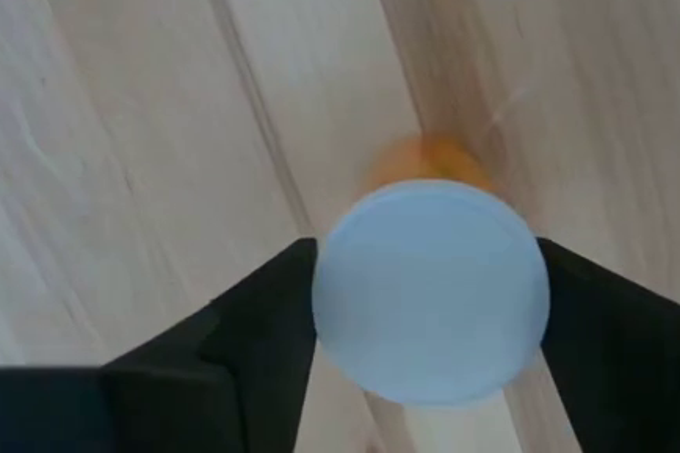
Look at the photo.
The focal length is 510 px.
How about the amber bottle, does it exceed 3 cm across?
yes
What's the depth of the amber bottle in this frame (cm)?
9.3 cm
